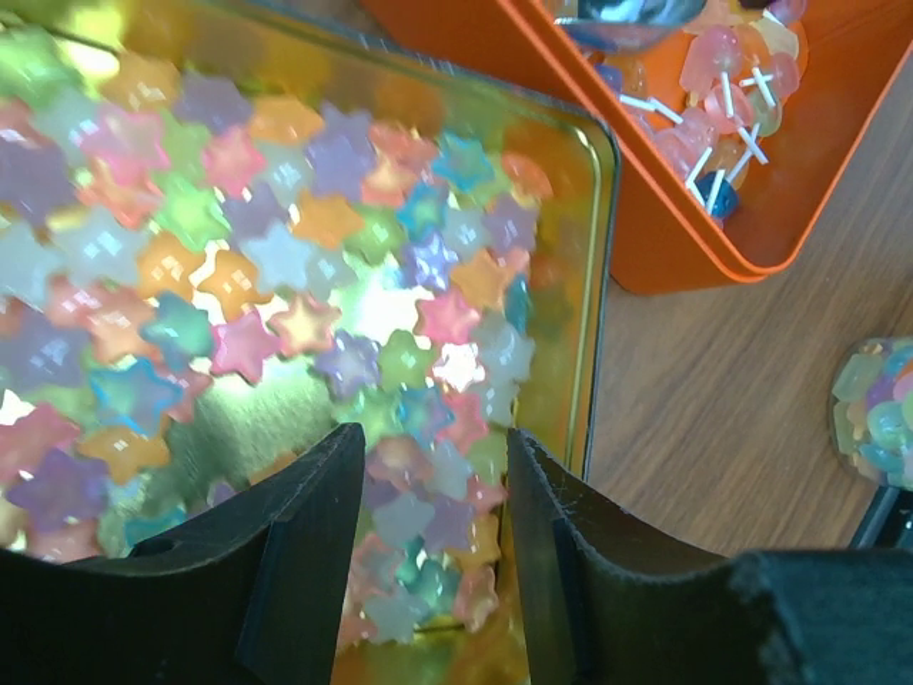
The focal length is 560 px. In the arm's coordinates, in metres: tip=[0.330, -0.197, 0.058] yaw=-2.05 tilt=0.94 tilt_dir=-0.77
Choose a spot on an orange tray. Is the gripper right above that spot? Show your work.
Orange tray: pixel (671, 246)
Spot straight below the gripper: (398, 426)
Gap right in the picture ≈ 0.090 m
Gap up in the picture ≈ 0.061 m
Picture right, in the arm's axes = (cos(yaw), sin(yaw)) = (cos(-2.05), sin(-2.05)) = (-0.461, -0.887)
Picture up, in the arm's axes = (-sin(yaw), cos(yaw)) = (0.887, -0.461)
Move = gap right × picture right + gap up × picture up = 0.090 × (-0.461, -0.887) + 0.061 × (0.887, -0.461) = (0.013, -0.108) m
Target = tip + move = (0.330, -0.197) + (0.013, -0.108) = (0.343, -0.305) m
Distance to move = √(0.013² + (-0.108)²) = 0.109 m
Lined up (within 0.02 m)? 0.109 ≥ 0.02, so no
